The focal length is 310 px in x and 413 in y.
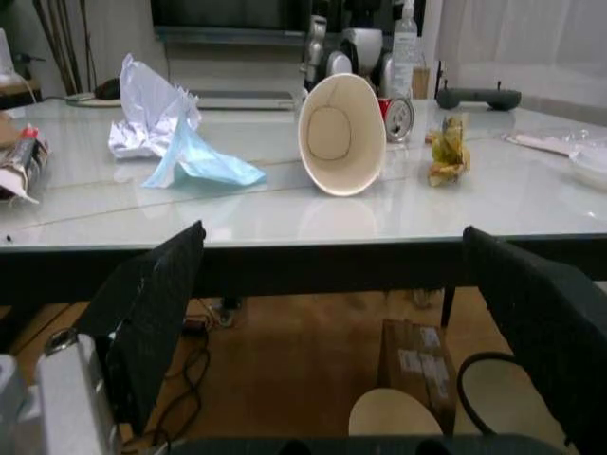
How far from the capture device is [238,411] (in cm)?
104.8

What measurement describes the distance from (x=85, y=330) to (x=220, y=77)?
2586 mm

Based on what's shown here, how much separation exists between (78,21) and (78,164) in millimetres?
2438

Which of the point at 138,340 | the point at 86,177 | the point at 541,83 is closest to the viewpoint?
the point at 138,340

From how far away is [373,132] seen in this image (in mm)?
307

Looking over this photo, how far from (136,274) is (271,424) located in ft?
3.469

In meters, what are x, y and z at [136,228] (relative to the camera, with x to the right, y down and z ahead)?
(-0.134, 0.002, 0.246)

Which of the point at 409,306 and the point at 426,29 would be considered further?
the point at 426,29

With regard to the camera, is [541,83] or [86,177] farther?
[541,83]

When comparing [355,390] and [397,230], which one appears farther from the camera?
[355,390]

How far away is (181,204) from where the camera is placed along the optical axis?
0.284m

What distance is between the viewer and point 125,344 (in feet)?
0.235

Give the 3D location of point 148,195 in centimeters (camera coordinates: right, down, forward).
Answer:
(-15.0, -2.2, 29.8)

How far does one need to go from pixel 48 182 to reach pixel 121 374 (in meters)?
0.337

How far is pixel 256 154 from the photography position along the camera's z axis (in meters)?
0.424

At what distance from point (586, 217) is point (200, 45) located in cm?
251.2

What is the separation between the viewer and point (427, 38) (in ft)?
7.466

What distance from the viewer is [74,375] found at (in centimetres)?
6.2

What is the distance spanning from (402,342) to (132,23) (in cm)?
243.5

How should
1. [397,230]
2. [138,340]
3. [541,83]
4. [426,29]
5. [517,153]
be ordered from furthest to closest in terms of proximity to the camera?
1. [426,29]
2. [541,83]
3. [517,153]
4. [397,230]
5. [138,340]

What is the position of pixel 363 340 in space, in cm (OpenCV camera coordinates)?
(26.9, 37.3, 133.1)

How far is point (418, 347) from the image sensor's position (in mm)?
1005

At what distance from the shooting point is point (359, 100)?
0.983 feet
